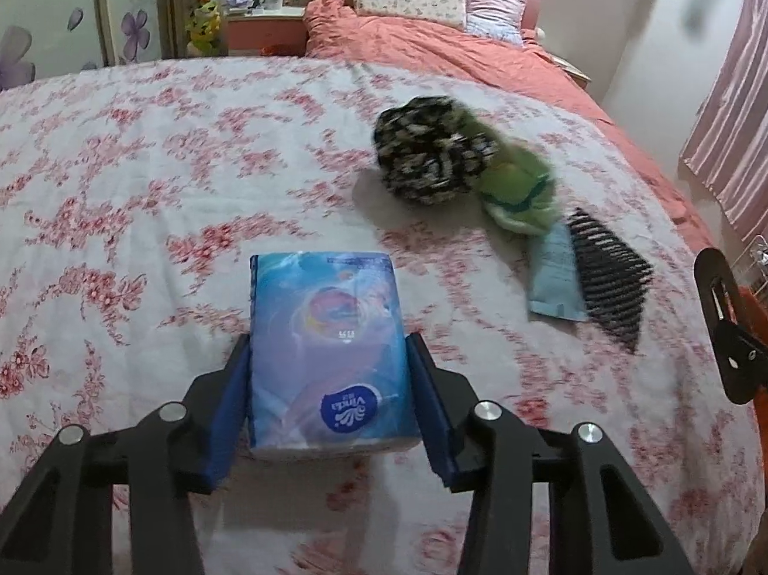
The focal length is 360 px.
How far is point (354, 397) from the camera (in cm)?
9.5
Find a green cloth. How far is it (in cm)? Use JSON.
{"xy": [516, 191], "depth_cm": 19.1}
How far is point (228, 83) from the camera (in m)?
0.302
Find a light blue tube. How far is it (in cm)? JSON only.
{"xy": [557, 279], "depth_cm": 17.1}
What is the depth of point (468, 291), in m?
0.174
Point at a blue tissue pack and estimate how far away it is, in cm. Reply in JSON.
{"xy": [326, 297], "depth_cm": 11.5}
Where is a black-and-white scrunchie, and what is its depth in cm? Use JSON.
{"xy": [427, 156], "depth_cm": 19.2}
